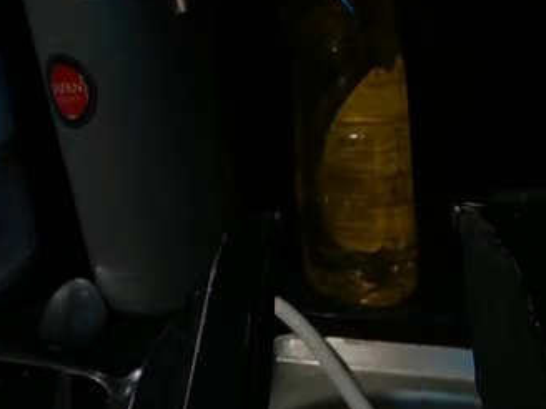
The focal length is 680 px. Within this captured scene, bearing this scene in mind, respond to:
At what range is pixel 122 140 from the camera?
0.42 meters

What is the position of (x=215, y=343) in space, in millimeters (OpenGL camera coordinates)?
(-6, -15, -77)

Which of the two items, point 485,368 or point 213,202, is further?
point 213,202

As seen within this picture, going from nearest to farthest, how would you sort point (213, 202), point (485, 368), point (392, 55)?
point (485, 368)
point (392, 55)
point (213, 202)

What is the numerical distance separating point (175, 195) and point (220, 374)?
37.1 centimetres

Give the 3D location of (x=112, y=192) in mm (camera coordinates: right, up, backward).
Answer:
(-102, 10, -441)

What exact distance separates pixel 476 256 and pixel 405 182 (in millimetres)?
331

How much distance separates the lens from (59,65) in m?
0.42

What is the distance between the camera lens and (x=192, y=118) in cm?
43.1

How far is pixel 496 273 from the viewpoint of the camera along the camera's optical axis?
3.62 inches

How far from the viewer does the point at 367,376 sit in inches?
16.55

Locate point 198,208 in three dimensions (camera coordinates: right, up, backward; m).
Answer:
(-0.048, -0.001, -0.449)

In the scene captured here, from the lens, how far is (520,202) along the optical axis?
462 millimetres

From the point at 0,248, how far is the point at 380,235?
0.32 meters

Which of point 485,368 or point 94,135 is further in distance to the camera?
point 94,135

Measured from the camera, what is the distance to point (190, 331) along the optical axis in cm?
8.0

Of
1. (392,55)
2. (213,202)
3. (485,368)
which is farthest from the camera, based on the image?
(213,202)

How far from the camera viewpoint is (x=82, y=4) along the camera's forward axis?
40.0 cm

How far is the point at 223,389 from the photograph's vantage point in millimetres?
72

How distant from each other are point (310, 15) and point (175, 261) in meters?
0.18

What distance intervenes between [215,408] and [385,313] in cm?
38.3

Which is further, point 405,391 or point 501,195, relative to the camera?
point 501,195

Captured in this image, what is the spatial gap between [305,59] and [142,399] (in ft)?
1.22
